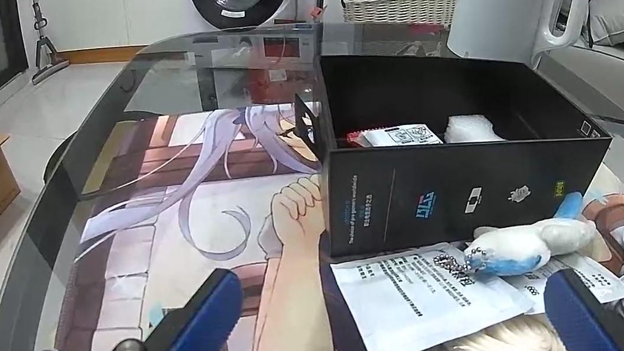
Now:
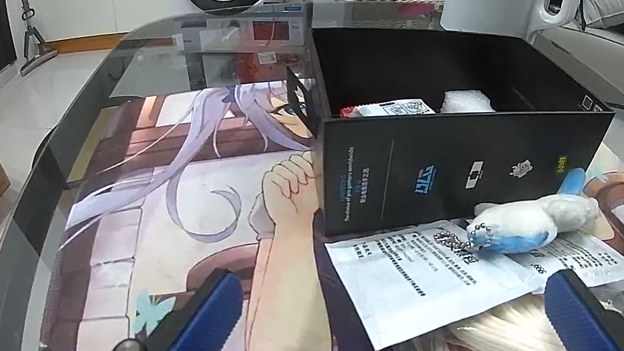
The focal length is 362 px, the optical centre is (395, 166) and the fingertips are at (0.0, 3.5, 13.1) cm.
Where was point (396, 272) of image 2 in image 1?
[396, 293]
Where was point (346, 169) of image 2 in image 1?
[350, 195]
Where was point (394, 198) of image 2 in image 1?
[396, 222]
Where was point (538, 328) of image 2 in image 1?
[529, 347]
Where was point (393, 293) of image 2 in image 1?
[392, 313]
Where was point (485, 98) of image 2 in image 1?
[488, 122]
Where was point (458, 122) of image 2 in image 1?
[457, 151]
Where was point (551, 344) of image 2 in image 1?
out of view
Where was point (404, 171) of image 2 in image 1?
[405, 197]
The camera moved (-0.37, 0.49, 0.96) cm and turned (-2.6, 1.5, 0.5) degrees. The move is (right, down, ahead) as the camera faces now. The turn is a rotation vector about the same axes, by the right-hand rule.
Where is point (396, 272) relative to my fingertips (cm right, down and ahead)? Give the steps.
Same point in image 1: (396, 293)
Lens distortion: small
With the camera's turn undone = (396, 293) rotated by (2.6, -1.5, -0.5) degrees = (388, 275)
Shift in x = 388 − 396 = -8 px, too small to triangulate
Depth ≈ 15.3 cm
Right of the camera = (x − centre x) × depth ÷ focal length = (396 − 395) × 15.3 ÷ 362 = 0.0 cm
Down from the camera = (y − centre y) × depth ÷ focal length = (272 − 166) × 15.3 ÷ 362 = 4.5 cm
From the fingertips = (right, down, depth) − fingertips = (0.0, 4.5, 15.3) − (0.0, 3.5, 13.1) = (0.0, 1.0, 2.2) cm
If I closed now, would that point be between the fingertips? no
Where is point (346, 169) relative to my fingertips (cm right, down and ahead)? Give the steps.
Same point in image 1: (350, 195)
Lens distortion: small
With the camera's turn undone = (350, 195) rotated by (2.6, -1.5, -0.5) degrees = (341, 179)
Shift in y = 179 − 169 = 10 px
Pixels from centre = 179 − 166 = 13 px
Depth = (focal length × move down − pixels from centre × move ahead) ÷ shift = (362 × 0.49 − 13 × 0.96) ÷ 10 = (177.38 − 12.48) ÷ 10 = 164.9 ÷ 10 = 16.5 cm
Right of the camera = (x − centre x) × depth ÷ focal length = (346 − 395) × 16.5 ÷ 362 = -2.2 cm
Down from the camera = (y − centre y) × depth ÷ focal length = (169 − 166) × 16.5 ÷ 362 = 0.1 cm
From the fingertips = (right, down, depth) − fingertips = (-2.2, 0.1, 16.5) − (0.0, 3.5, 13.1) = (-2.2, -3.4, 3.4) cm
If I closed now, would that point be between the fingertips? no
